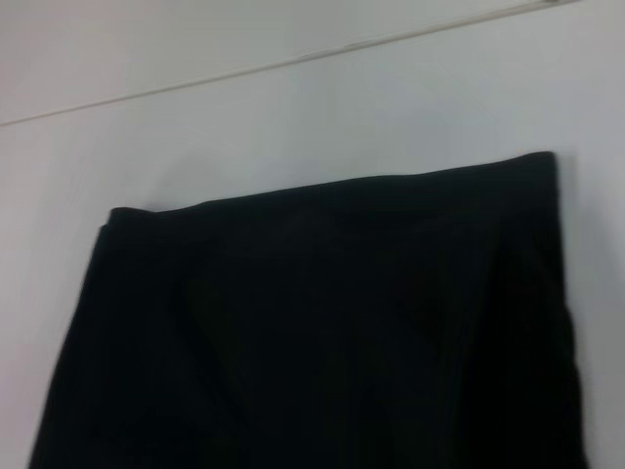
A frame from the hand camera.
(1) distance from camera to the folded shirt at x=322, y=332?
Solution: around 28.4 cm
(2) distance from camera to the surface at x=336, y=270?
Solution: around 29.5 cm
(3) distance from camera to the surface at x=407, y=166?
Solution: around 30.3 cm
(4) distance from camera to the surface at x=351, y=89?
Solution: around 34.3 cm
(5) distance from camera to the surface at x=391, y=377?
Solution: around 25.9 cm
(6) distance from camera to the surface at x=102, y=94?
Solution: around 47.0 cm
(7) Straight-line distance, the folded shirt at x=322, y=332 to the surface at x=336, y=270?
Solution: around 3.2 cm
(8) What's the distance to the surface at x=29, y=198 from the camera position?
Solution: around 46.4 cm
